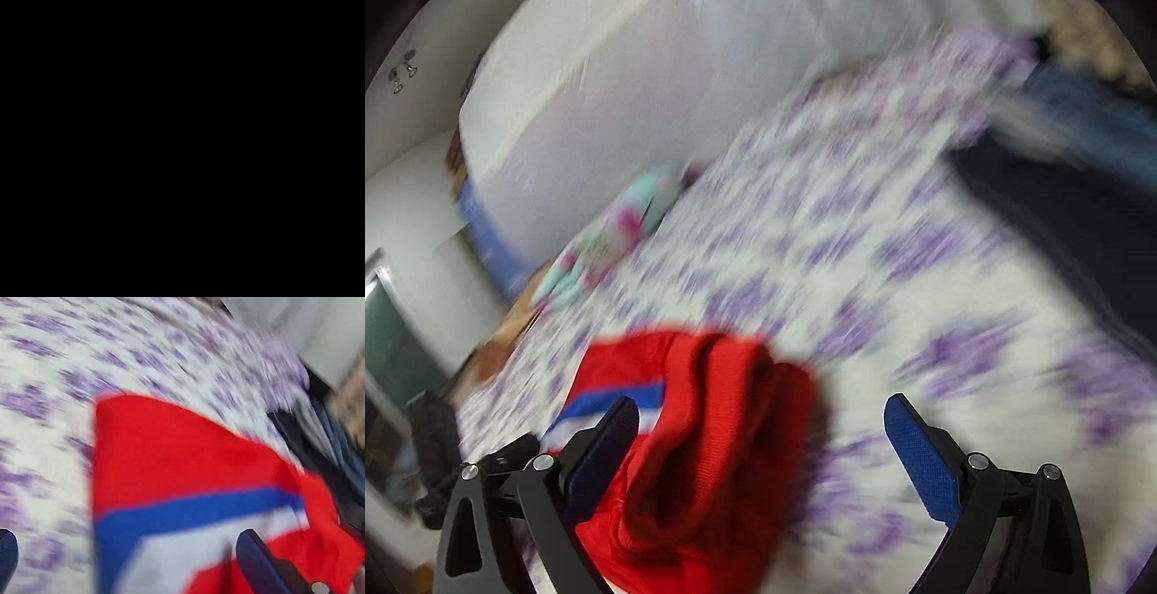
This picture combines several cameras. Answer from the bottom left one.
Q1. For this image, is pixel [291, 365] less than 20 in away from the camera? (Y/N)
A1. N.

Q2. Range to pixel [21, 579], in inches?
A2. 3.3 in.

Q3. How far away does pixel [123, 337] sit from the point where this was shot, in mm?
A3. 413 mm.

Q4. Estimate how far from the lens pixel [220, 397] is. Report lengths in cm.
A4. 44.4 cm.

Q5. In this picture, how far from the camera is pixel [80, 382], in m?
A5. 0.227 m.

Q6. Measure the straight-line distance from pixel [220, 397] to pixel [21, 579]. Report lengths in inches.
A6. 16.0 in.

